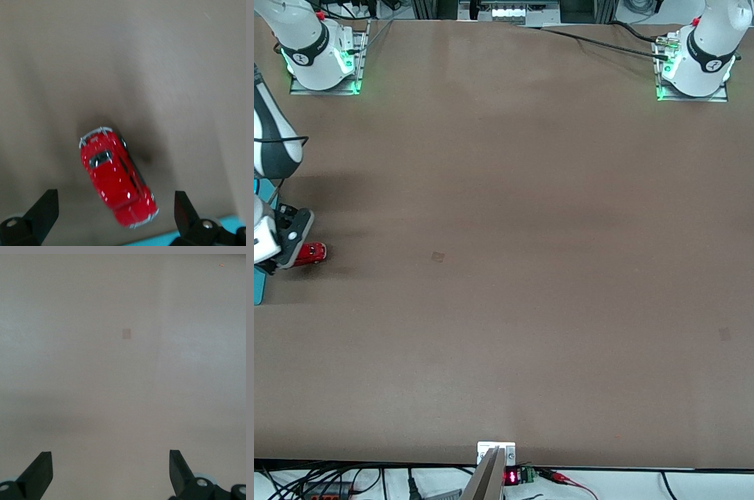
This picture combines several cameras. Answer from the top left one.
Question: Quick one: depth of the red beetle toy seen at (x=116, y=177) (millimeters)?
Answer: Approximately 176 mm.

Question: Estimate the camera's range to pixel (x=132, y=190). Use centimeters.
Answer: That's 17.7 cm.

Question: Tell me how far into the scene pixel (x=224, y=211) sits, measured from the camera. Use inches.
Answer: Close to 8.7 in.

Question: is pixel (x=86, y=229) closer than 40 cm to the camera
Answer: yes

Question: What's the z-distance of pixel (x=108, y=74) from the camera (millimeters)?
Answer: 203 mm from the camera.

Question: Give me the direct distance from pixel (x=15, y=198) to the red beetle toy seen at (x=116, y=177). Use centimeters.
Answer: Approximately 13.5 cm.

